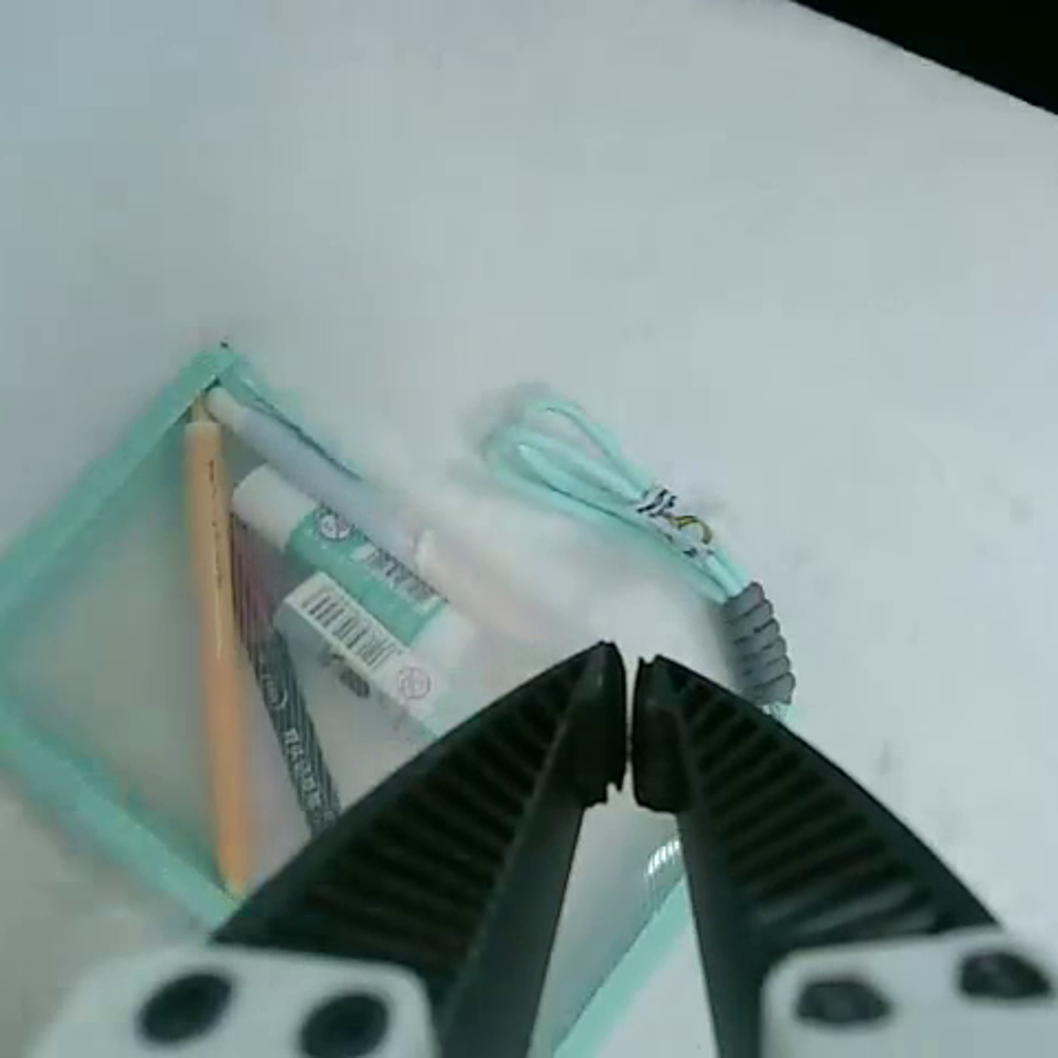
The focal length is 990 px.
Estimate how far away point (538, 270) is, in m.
0.34
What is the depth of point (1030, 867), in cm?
31.6
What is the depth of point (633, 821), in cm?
30.2
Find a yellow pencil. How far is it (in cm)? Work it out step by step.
Pixel: (208, 516)
Edges: (200, 402), (235, 894)
Size in pixels = √((235 - 200)² + (894 - 402)²) = 493 px
Actual size ≈ 14.7 cm
Distance from the camera = focal length · actual size / size in pixels = 990 · 14.7 / 493 = 29.5 cm
